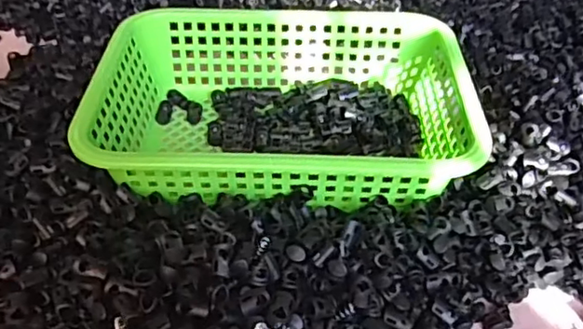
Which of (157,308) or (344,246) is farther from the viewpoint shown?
(344,246)

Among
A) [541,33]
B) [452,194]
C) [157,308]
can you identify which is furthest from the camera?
[541,33]

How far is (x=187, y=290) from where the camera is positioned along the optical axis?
0.344 meters

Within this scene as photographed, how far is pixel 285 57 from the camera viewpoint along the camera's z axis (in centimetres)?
57.4

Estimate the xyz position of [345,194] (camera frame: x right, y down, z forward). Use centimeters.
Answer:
(4.0, 2.2, 43.5)

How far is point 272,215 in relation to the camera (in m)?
0.412

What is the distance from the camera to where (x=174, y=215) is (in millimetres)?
411

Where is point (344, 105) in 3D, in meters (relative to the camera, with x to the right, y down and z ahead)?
(0.048, -0.053, 0.539)

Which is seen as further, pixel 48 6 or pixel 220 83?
pixel 48 6

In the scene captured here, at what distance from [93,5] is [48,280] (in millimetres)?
405

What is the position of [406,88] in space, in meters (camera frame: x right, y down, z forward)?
(0.112, -0.074, 0.576)

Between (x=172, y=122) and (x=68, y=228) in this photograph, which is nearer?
(x=68, y=228)

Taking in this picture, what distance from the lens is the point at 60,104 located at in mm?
520

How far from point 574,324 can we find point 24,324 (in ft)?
1.166

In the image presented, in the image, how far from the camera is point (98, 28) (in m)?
0.629

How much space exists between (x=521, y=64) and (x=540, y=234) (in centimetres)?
24.2

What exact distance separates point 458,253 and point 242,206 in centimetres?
15.4

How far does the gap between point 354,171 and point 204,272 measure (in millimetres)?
129

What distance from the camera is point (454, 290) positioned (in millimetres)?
397

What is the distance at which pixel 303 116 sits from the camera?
54.1 cm

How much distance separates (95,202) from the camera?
1.344 feet

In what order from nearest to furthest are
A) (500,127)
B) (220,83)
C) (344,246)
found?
(344,246)
(500,127)
(220,83)

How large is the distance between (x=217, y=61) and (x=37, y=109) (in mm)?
171
